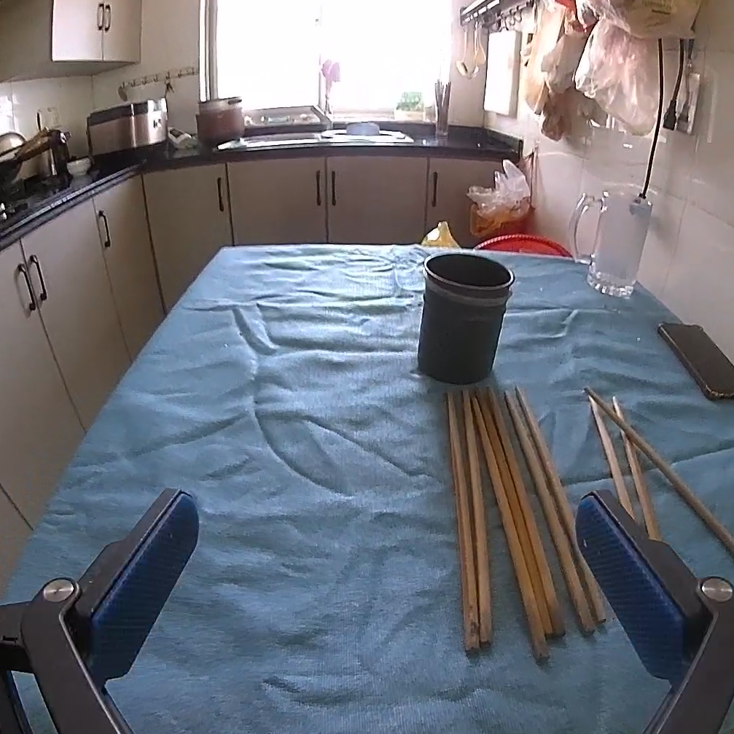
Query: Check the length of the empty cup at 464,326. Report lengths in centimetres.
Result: 12.7 cm
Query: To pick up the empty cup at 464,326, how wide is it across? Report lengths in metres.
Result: 0.072 m
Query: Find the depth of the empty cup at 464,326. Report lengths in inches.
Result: 15.1 in
